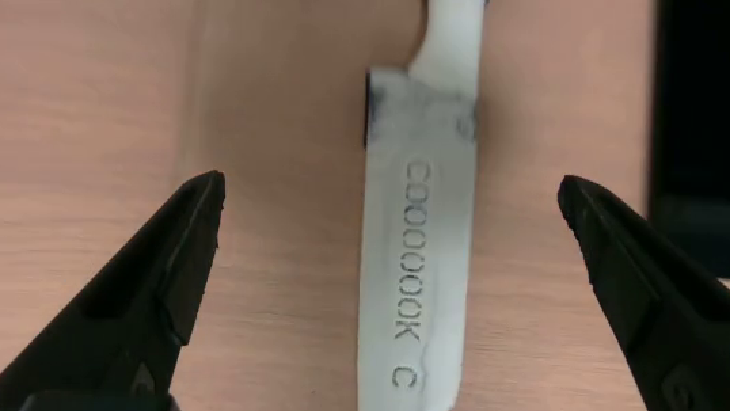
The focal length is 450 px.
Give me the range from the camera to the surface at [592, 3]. 18.4 cm
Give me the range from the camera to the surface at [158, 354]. 8.8 cm
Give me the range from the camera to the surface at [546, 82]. 18.5 cm
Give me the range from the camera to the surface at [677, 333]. 8.1 cm
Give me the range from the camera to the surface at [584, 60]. 18.5 cm
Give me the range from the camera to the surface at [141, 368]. 8.0 cm
